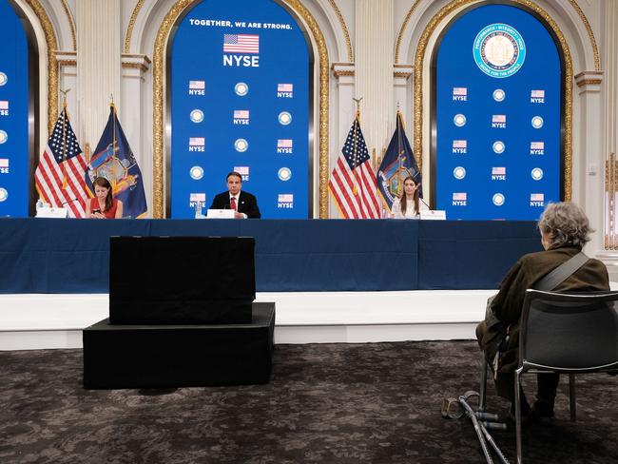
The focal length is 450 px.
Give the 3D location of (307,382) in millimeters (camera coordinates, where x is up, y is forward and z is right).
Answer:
(-930, 2756, -9)

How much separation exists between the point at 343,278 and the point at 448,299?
38.8 inches

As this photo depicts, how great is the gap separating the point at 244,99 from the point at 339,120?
1.53 meters

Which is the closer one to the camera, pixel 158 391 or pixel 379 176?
pixel 158 391

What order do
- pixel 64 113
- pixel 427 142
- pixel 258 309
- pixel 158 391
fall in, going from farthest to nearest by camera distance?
pixel 427 142
pixel 64 113
pixel 258 309
pixel 158 391

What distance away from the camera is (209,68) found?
6930 millimetres

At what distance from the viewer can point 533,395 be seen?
258 cm

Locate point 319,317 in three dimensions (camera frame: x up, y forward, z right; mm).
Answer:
(-721, 3785, 93)

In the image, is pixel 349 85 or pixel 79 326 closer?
pixel 79 326

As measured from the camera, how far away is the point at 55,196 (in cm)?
592

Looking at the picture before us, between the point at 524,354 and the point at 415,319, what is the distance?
83.0 inches

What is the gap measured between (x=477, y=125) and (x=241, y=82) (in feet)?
12.8

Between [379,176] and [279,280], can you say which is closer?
[279,280]

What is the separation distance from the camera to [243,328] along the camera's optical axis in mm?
2666

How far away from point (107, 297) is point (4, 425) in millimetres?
1722

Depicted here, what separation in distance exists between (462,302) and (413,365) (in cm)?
128

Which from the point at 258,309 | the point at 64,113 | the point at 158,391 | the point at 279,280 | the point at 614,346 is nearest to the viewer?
the point at 614,346

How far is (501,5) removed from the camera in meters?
7.43

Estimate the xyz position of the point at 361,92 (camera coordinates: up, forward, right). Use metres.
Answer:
(2.20, 7.05, 0.83)

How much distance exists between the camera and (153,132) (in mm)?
6840

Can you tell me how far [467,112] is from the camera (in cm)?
736

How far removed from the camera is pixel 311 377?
2.84 metres

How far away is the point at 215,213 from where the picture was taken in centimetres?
441
